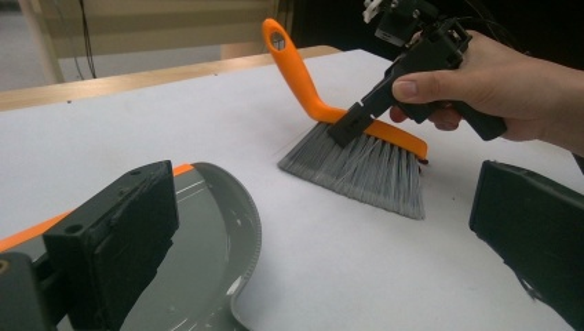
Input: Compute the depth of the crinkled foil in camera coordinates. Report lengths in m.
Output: I don't see any crinkled foil in this image.
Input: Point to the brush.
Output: (372, 166)
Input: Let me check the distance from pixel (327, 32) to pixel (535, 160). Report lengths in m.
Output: Just about 1.15 m.
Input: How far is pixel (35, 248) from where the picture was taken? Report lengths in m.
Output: That's 0.19 m.
